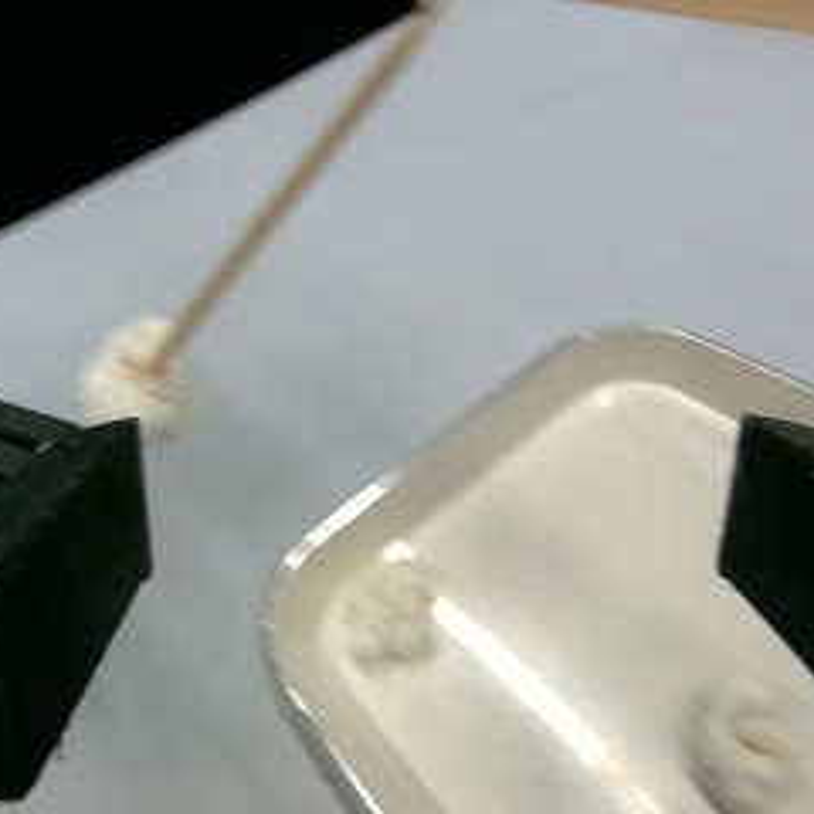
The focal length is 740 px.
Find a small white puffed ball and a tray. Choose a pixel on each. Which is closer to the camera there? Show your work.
Small white puffed ball: at (741, 720), depth ≈ 15.5 cm
Tray: at (507, 629), depth ≈ 18.3 cm
Depths: 15.5 < 18.3
Closer to the camera: small white puffed ball
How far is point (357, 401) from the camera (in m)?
0.257
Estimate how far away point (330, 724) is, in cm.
17.0
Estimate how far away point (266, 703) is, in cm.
18.8
